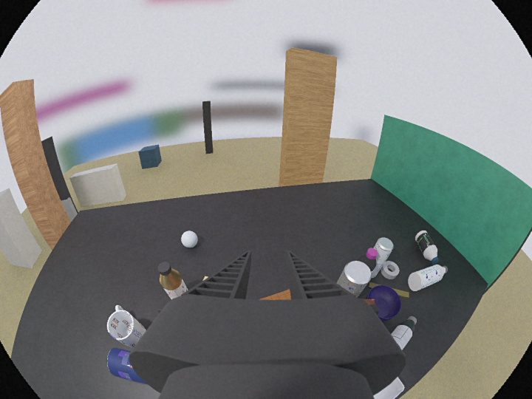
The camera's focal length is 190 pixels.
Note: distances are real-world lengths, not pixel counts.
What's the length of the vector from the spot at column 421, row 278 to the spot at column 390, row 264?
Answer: 12.6 centimetres
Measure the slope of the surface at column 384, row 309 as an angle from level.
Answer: 0°
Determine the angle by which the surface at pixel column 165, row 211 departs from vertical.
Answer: 90°
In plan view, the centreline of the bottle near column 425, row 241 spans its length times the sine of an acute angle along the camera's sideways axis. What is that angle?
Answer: 9°
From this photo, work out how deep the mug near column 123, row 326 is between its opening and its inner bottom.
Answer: 6.5 centimetres
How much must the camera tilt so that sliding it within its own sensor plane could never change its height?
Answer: 58°
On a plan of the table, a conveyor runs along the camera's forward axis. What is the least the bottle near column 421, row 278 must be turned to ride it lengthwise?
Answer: 86°
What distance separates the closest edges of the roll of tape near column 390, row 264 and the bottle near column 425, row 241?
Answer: 16.7 centimetres
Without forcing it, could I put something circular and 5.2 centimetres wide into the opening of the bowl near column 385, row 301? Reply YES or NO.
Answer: YES
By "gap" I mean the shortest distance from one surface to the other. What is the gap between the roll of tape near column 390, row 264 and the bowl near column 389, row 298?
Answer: 7.1 centimetres
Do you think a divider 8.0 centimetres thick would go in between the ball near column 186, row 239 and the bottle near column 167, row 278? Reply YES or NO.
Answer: YES
